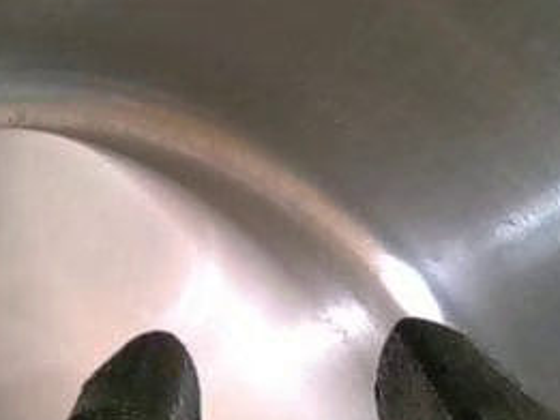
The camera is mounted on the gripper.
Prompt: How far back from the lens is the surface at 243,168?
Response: About 0.311 m

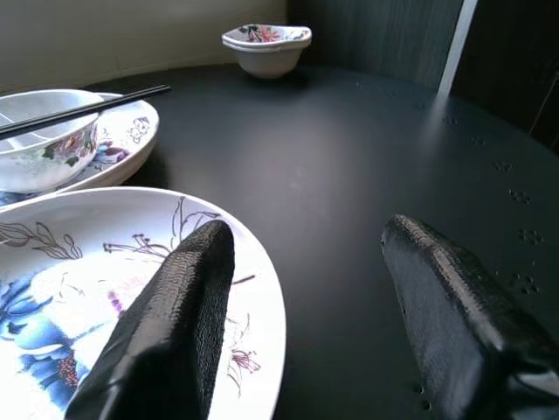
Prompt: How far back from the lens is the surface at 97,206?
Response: About 0.217 m

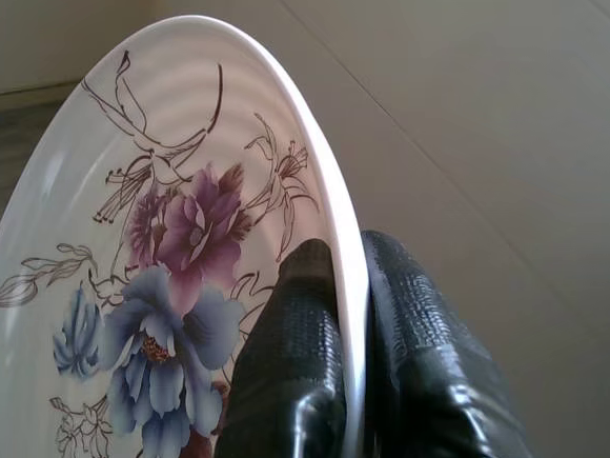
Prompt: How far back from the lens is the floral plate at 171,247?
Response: About 0.152 m

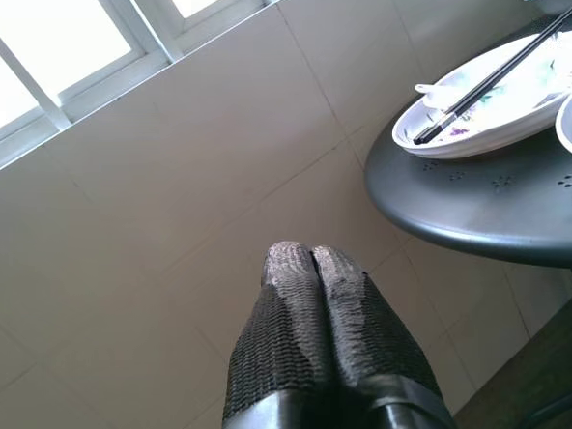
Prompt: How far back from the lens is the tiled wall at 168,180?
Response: About 0.558 m

